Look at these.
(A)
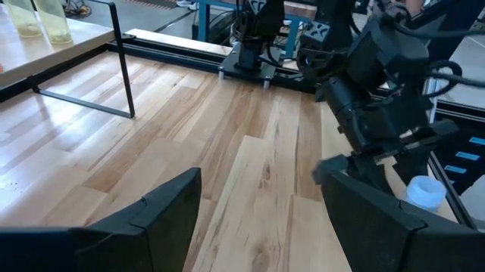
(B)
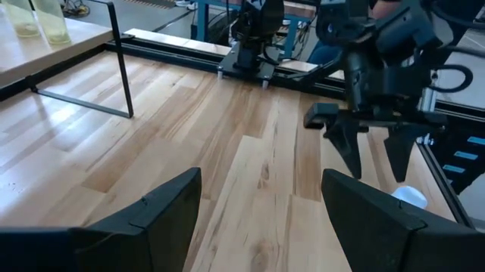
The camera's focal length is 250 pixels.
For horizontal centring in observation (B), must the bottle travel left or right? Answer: right
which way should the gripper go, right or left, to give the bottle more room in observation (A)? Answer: right
